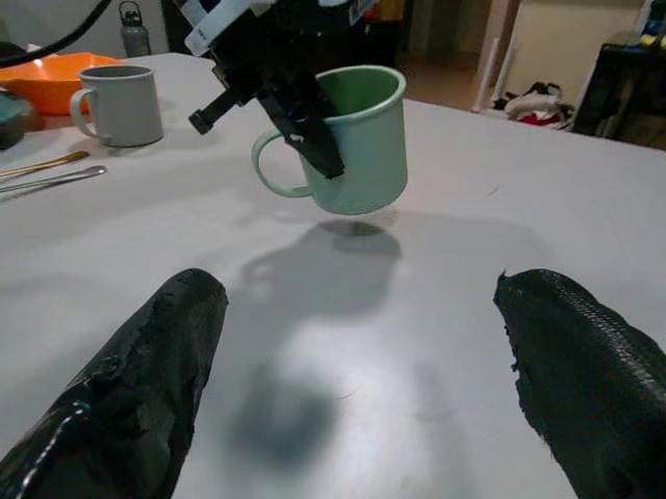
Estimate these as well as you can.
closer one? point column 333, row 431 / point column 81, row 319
point column 333, row 431

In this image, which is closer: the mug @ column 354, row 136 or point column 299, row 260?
the mug @ column 354, row 136

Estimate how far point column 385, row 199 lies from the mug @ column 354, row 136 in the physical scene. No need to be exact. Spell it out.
fifty-five millimetres

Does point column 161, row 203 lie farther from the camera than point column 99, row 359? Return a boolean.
true

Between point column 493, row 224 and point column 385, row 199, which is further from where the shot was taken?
point column 493, row 224

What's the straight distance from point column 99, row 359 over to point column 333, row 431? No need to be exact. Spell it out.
one hundred sixty-nine millimetres

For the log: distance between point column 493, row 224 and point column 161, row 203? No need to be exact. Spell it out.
three hundred nine millimetres

